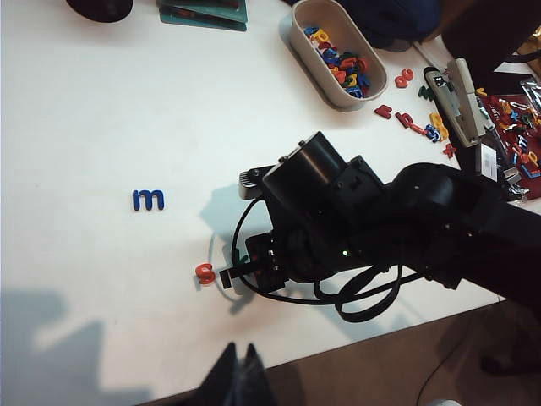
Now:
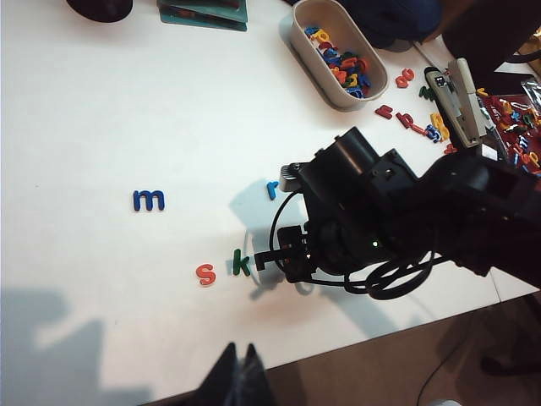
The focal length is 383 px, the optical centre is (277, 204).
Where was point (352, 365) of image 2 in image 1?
[351, 365]
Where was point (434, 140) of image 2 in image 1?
[434, 140]
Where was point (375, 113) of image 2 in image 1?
[375, 113]
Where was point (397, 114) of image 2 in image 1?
[397, 114]
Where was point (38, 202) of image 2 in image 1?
[38, 202]
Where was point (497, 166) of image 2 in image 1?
moved
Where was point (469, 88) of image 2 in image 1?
[468, 88]
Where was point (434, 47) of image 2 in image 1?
[433, 47]
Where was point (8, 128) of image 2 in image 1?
[8, 128]
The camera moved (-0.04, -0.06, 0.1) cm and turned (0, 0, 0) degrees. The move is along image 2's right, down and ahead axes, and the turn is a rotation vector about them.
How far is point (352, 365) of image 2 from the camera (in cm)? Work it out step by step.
In image 1: (351, 365)
Lens distortion: small
Corrected for the turn = (351, 365) rotated by (0, 0, 0) degrees = (351, 365)
Parallax in x = 351 - 352 = -1 px, too small to triangulate
Depth by eye ~ 133.6 cm
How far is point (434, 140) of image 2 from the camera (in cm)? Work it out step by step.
In image 1: (434, 140)
Lens distortion: small
Corrected for the turn = (434, 140) rotated by (0, 0, 0) degrees = (434, 140)
Parallax in x = 434 - 434 = 0 px, too small to triangulate
Depth by eye ~ 68.8 cm
